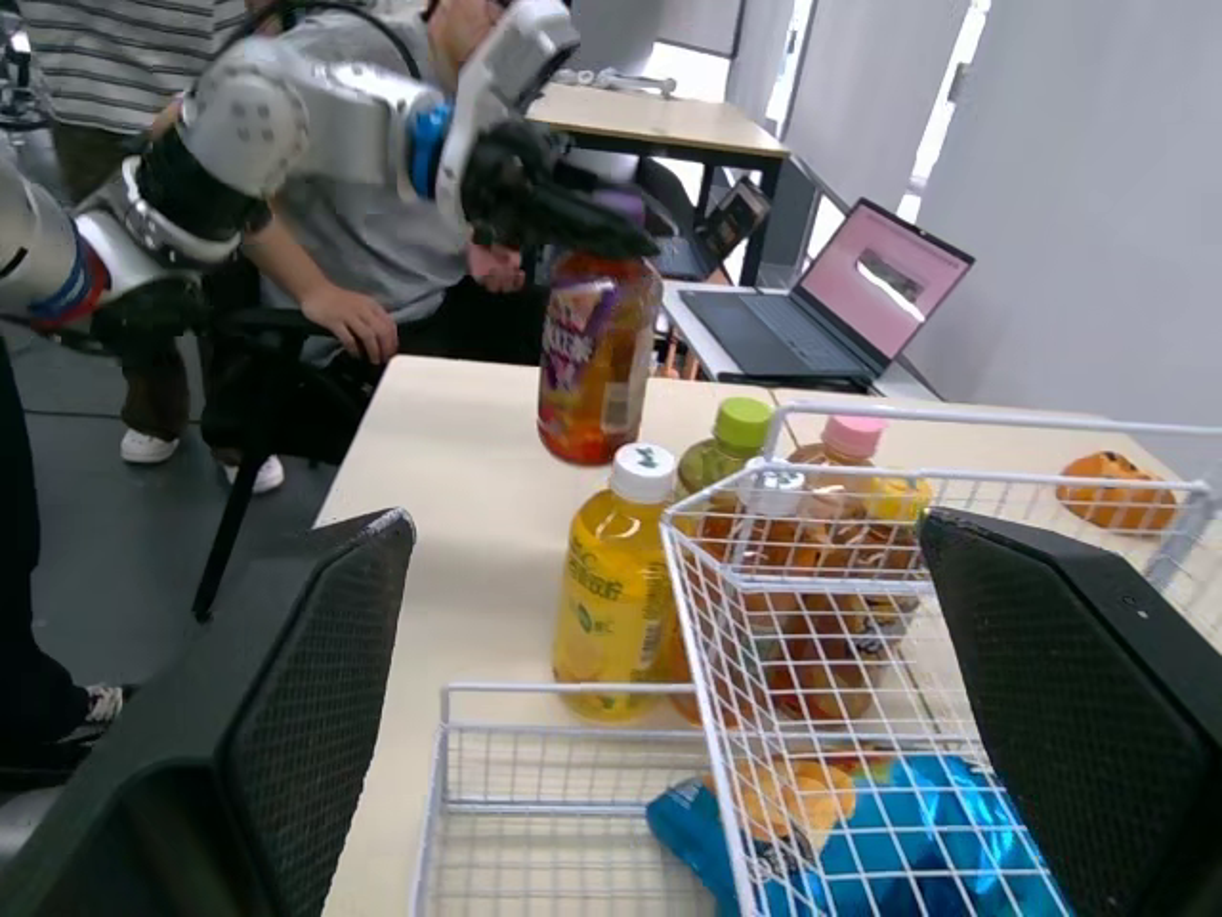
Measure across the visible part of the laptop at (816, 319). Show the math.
Physical size ≈ 35.8 cm
Opposite edges: (735, 362), (954, 248)
Apparent size = sqrt((954 - 735)^2 + (362 - 248)^2) = 247 px
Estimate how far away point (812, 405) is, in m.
0.26
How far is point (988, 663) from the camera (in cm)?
8.7
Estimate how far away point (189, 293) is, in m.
0.41
